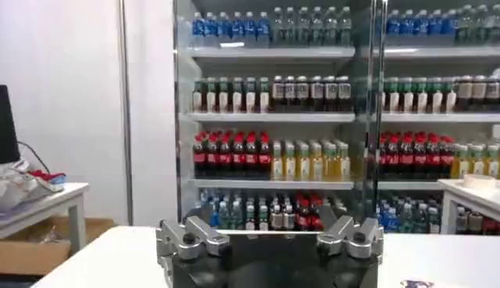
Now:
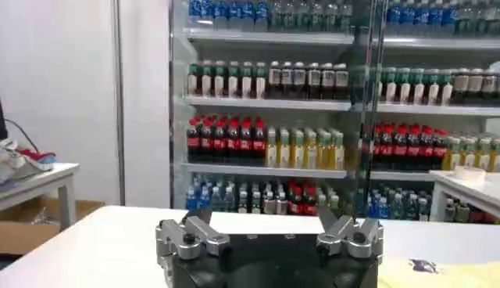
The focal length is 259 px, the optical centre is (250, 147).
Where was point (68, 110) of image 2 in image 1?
[77, 129]
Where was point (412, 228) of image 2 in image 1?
[422, 241]
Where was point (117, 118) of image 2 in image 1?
[124, 136]
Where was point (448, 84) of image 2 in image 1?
[452, 92]
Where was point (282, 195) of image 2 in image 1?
[289, 208]
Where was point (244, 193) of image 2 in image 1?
[252, 207]
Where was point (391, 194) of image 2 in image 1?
[400, 204]
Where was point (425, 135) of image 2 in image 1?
[431, 144]
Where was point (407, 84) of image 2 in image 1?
[410, 94]
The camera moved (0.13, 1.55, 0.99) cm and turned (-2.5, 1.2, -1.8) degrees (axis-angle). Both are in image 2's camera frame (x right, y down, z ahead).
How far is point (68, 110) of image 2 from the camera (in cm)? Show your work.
Match in image 1: (77, 129)
Lens distortion: small
Corrected for the turn = (77, 129) rotated by (2.5, -1.2, 1.8) degrees = (69, 112)
Disparity in y = 112 - 110 = 2 px, too small to triangulate
Depth by eye ≈ 199.8 cm
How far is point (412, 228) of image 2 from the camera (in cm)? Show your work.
Match in image 1: (422, 241)
Lens distortion: small
Corrected for the turn = (422, 241) rotated by (2.5, -1.2, 1.8) degrees = (409, 232)
Disparity in y = 232 - 228 = 4 px, too small to triangulate
Depth by eye ≈ 59.5 cm
